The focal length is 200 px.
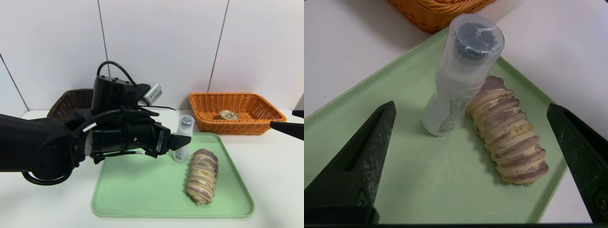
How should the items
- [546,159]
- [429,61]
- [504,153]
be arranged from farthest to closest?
[429,61] > [546,159] > [504,153]

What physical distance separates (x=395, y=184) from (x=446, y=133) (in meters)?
0.081

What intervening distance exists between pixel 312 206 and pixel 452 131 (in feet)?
0.677

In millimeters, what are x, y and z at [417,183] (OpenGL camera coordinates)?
(-43, -78, -227)

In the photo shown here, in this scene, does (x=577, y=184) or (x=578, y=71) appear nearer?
(x=577, y=184)

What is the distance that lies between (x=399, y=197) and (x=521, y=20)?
379 mm

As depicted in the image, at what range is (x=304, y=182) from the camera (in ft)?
0.664

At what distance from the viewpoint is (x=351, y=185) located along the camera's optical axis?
0.224 ft

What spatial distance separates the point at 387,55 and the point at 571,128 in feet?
0.866

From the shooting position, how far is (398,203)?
0.215m

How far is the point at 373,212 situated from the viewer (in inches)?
2.48

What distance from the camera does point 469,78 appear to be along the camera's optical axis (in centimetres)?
14.8

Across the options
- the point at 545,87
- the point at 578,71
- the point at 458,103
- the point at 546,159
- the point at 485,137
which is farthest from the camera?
the point at 578,71

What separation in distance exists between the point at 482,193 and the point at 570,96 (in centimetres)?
22.8

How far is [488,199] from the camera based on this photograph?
9.35 inches

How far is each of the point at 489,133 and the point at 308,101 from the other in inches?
8.60

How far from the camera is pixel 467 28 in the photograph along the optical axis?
13.3 cm

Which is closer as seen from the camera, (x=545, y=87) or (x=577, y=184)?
(x=577, y=184)

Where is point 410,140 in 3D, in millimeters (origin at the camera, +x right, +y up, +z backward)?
(-54, -32, -246)

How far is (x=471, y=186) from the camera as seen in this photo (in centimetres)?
23.9

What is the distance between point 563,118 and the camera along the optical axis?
0.105 metres

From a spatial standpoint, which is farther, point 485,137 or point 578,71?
point 578,71

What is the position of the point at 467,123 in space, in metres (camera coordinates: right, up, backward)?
(0.015, -0.013, -0.273)
